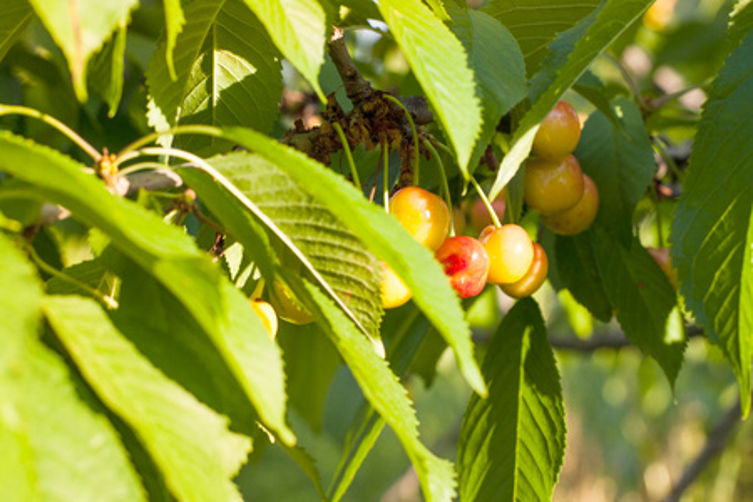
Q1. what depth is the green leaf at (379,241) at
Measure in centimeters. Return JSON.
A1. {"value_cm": 32.3}

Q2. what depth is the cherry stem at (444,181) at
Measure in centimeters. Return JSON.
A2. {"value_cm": 44.5}

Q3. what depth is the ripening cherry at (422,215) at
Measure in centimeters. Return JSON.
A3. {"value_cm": 41.6}

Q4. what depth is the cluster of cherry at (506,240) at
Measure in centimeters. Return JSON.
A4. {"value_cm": 44.2}

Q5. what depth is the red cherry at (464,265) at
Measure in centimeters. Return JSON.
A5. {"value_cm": 41.9}

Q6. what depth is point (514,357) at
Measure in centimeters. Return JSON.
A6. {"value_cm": 50.0}

